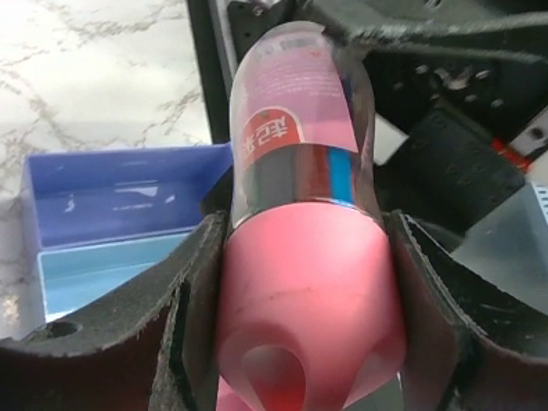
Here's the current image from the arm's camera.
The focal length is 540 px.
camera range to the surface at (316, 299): 109 mm.
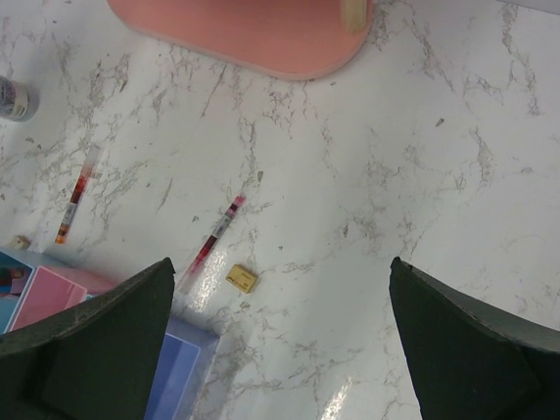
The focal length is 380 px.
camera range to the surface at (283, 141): 495 mm.
